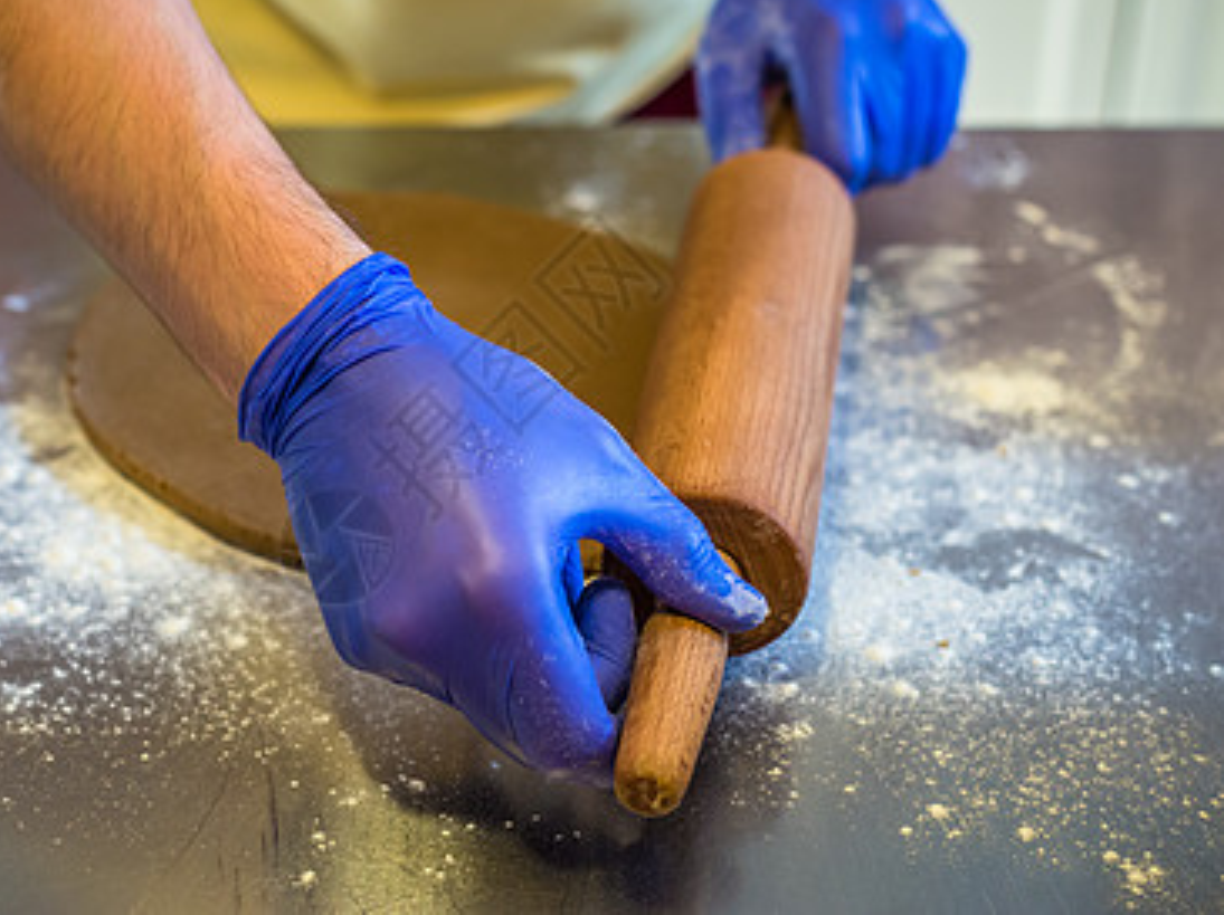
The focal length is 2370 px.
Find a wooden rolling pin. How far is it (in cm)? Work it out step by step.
Pixel: (736, 430)
Endpoints: (662, 812), (789, 122)
Size in the image = sqrt((789 - 662)^2 + (812 - 122)^2) = 702 px
Actual size ≈ 27.5 cm
Distance from the camera = focal length * actual size / size in the image = 2370 * 27.5 / 702 = 92.8 cm
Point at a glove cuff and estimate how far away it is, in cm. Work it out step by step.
Pixel: (320, 346)
Endpoints: (243, 437), (400, 263)
Size in the image = sqrt((400 - 243)^2 + (437 - 263)^2) = 234 px
Actual size ≈ 8.7 cm
Distance from the camera = focal length * actual size / size in the image = 2370 * 8.7 / 234 = 88.1 cm
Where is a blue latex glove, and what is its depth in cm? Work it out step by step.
Pixel: (467, 517)
Endpoints: (293, 323), (622, 692)
Size in the image = sqrt((622 - 293)^2 + (692 - 323)^2) = 494 px
Actual size ≈ 17.4 cm
Distance from the camera = focal length * actual size / size in the image = 2370 * 17.4 / 494 = 83.5 cm
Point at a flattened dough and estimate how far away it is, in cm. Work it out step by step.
Pixel: (464, 279)
Endpoints: (88, 434), (665, 259)
Size in the image = sqrt((665 - 88)^2 + (434 - 259)^2) = 603 px
Actual size ≈ 27.9 cm
Distance from the camera = focal length * actual size / size in the image = 2370 * 27.9 / 603 = 109.7 cm
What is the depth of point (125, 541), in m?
0.993
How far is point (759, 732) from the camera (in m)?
0.885
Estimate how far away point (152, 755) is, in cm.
87.4
